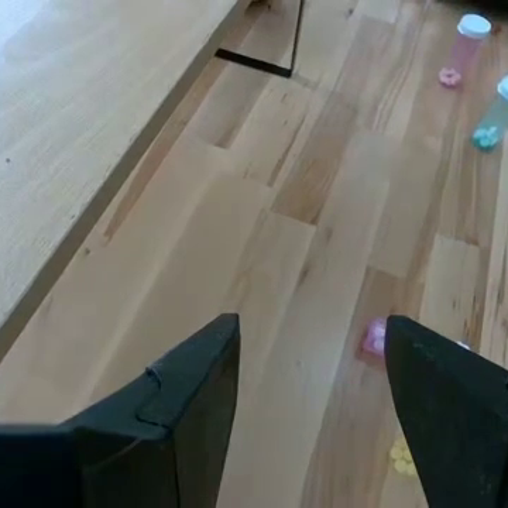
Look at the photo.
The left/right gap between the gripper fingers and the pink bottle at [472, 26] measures 15.8 centimetres right.
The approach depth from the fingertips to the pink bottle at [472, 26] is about 34.9 centimetres.
